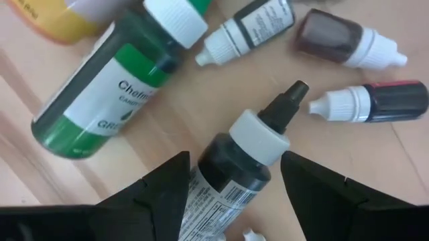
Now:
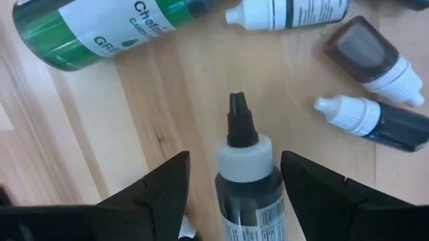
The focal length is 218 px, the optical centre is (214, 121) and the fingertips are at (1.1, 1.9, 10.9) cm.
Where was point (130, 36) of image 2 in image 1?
[125, 110]
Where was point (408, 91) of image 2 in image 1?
[386, 55]
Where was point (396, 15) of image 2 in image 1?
[341, 1]
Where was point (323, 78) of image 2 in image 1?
[307, 74]
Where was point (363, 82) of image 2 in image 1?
[342, 61]
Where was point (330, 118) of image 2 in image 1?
[327, 117]
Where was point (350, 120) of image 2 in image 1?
[346, 112]
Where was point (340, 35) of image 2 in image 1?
[302, 29]
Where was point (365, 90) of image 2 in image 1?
[348, 69]
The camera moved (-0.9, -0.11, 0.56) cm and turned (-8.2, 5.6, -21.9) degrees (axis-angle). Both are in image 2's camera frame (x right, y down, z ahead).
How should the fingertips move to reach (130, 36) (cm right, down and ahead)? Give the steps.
Same point in image 1: (125, 110)
Lens distortion: small
Without the rotation = (125, 110) rotated by (8.2, -5.6, 21.9) degrees = (114, 38)
Disparity in x = 114 - 130 = -16 px
Pixels from centre = 114 - 214 = -100 px
Depth = (focal length * move right - pixels from centre * move ahead) / disparity = (218 * (-0.9) - (-100) * 0.56) / (-16) = (-196.2 - (-56)) / (-16) = -140.2 / (-16) = 8.8 cm
Right of the camera = (x - centre x) * depth / focal length = (130 - 214) * 8.8 / 218 = -3.4 cm
Down from the camera = (y - centre y) * depth / focal length = (36 - 121) * 8.8 / 218 = -3.4 cm
From the fingertips = (right, down, depth) - fingertips = (-3.4, -3.4, 8.8) - (1.1, 1.9, 10.9) = (-4.5, -5.3, -2.1) cm
Between the fingers? no
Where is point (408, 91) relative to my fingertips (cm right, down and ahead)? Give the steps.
Same point in image 1: (386, 55)
Lens distortion: small
Without the rotation = (386, 55) rotated by (8.2, -5.6, 21.9) degrees = (376, 90)
Disparity in x = 376 - 408 = -32 px
Pixels from centre = 376 - 214 = 162 px
Depth = (focal length * move right - pixels from centre * move ahead) / disparity = (218 * (-0.9) - 162 * 0.56) / (-32) = (-196.2 - 90.72) / (-32) = -286.92 / (-32) = 9.0 cm
Right of the camera = (x - centre x) * depth / focal length = (408 - 214) * 9.0 / 218 = 8.0 cm
Down from the camera = (y - centre y) * depth / focal length = (91 - 121) * 9.0 / 218 = -1.2 cm
From the fingertips = (right, down, depth) - fingertips = (8.0, -1.2, 9.0) - (1.1, 1.9, 10.9) = (6.9, -3.1, -1.9) cm
Between the fingers? no
